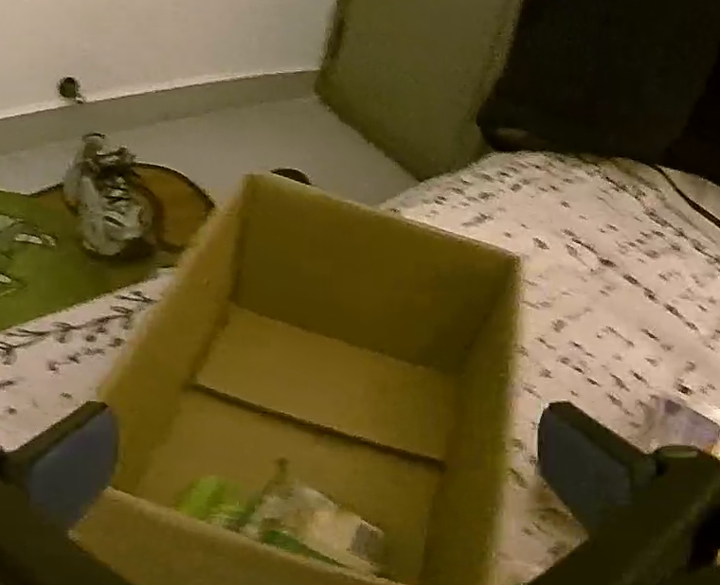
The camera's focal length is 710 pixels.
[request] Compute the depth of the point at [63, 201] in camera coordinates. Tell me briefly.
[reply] The depth of the point at [63, 201] is 1.148m.
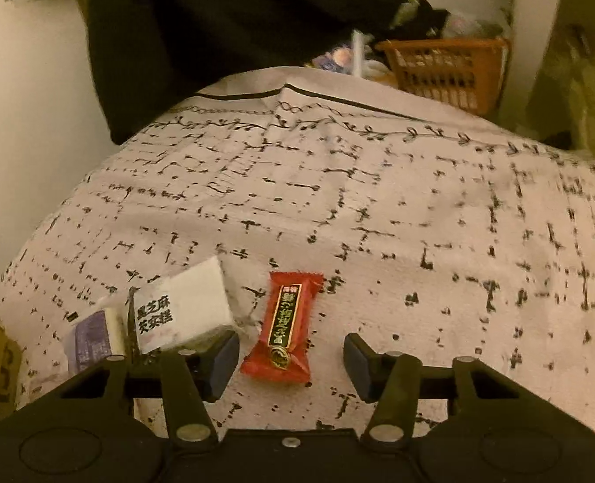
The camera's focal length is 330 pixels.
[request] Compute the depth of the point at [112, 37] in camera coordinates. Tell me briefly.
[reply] The depth of the point at [112, 37] is 0.316m.
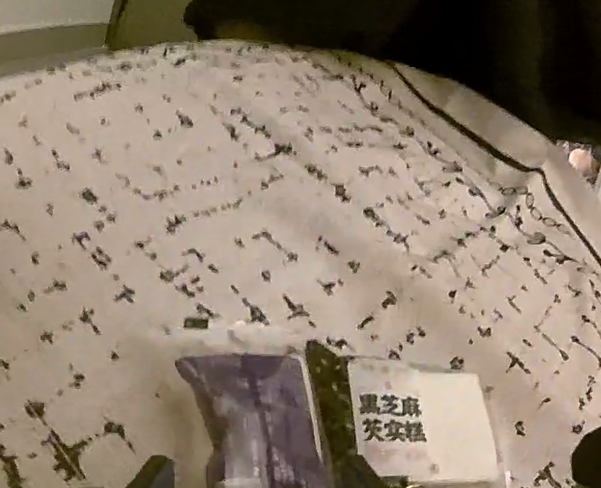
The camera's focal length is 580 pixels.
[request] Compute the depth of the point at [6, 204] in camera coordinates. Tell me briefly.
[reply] The depth of the point at [6, 204] is 0.237m.
